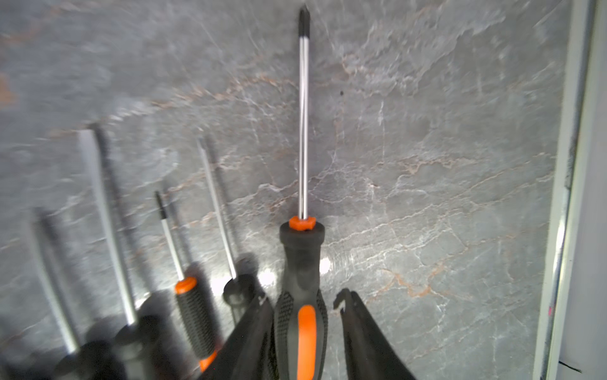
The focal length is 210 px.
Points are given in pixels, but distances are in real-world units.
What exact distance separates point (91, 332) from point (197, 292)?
0.071m

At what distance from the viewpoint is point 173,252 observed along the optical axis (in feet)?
0.384

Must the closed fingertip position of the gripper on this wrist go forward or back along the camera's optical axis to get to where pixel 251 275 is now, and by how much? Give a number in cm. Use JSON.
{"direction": "forward", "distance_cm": 3.6}

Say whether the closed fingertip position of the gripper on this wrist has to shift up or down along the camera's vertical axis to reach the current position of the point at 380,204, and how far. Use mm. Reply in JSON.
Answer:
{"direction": "up", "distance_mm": 40}

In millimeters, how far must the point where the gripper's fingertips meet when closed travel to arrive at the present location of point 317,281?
20

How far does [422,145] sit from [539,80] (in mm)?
82

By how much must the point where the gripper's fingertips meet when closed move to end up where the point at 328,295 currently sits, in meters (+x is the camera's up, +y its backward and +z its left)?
(-0.017, -0.046, -0.015)

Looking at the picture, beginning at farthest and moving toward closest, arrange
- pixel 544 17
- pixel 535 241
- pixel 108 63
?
1. pixel 535 241
2. pixel 544 17
3. pixel 108 63

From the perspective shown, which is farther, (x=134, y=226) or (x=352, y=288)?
(x=352, y=288)

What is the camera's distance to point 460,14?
0.117m

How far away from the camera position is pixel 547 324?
0.171 meters

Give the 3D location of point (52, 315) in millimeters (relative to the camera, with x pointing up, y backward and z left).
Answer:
(-70, -123, 145)

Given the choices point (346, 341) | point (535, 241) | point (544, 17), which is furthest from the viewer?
point (535, 241)

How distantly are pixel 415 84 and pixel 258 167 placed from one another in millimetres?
100

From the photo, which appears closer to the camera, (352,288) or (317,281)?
(317,281)

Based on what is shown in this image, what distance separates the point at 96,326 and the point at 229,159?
125mm

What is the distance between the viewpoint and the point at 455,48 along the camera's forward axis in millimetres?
120

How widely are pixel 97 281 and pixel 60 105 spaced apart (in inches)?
3.53

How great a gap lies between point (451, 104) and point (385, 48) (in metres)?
0.051

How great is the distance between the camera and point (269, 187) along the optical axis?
0.123m

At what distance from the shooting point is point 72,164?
109 millimetres

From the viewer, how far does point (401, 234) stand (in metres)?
0.139

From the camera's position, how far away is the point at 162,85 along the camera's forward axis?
10.7 centimetres

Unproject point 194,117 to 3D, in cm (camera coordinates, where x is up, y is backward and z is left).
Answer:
(3.3, -11.1, 5.8)

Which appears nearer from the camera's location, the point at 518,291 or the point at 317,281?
the point at 317,281

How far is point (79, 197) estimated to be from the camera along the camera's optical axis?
4.42 inches

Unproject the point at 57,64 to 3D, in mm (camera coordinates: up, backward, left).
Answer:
(53, -100, 117)
